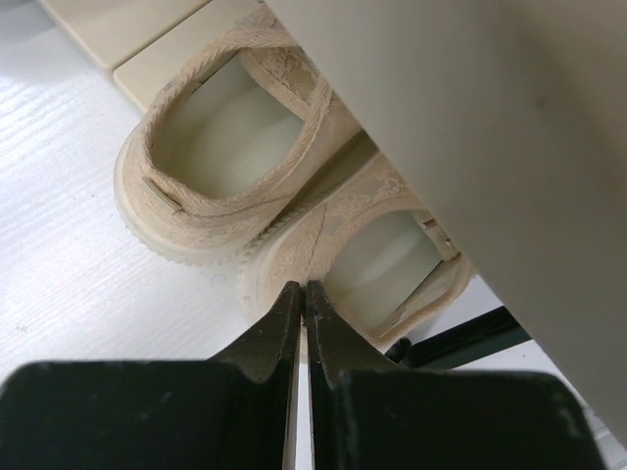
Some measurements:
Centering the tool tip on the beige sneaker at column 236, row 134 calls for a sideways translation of 3.3 cm left.
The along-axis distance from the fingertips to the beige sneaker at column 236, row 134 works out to 7.5 cm.
